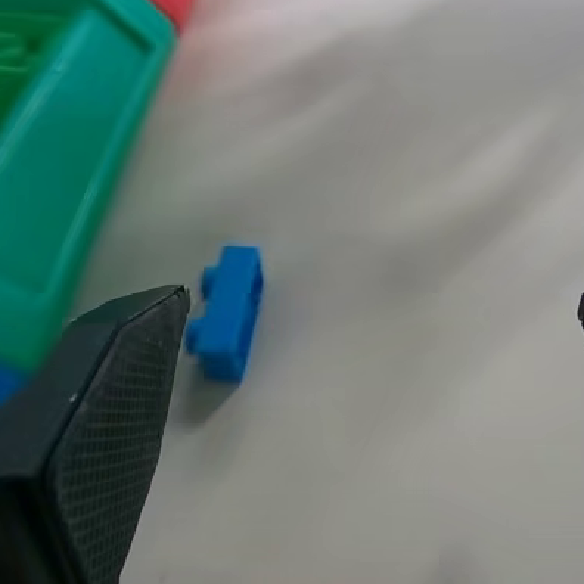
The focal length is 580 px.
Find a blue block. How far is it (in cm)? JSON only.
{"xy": [227, 310], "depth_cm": 14.6}
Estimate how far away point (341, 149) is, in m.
0.190
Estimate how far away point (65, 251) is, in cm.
14.5
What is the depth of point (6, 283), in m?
0.129
